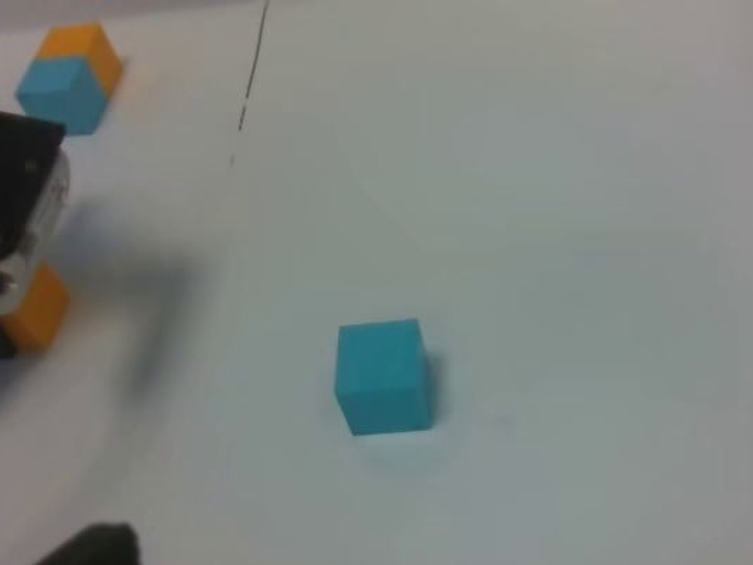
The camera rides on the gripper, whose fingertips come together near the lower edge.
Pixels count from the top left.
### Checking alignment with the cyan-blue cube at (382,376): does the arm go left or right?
Left.

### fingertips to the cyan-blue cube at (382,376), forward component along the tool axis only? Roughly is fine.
0.26 m.

